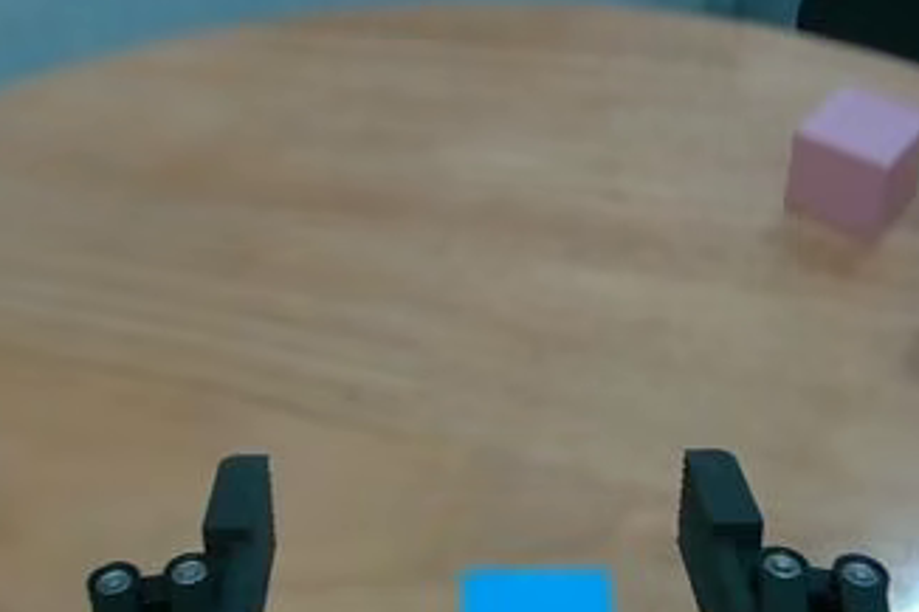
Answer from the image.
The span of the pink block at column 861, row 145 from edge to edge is 1.5 in.
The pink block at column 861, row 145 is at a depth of 12.8 in.
